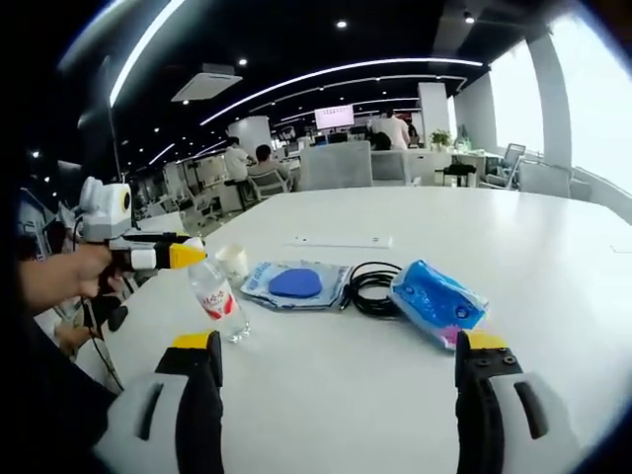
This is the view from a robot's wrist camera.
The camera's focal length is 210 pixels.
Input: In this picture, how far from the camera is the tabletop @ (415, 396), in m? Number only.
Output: 0.186
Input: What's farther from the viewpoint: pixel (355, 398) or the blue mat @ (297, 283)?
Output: blue mat @ (297, 283)
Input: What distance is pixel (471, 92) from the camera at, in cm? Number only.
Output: 328.4
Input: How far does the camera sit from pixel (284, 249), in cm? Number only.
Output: 57.8
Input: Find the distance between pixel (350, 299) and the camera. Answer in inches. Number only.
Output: 14.0
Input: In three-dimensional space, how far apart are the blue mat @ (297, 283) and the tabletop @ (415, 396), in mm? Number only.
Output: 295
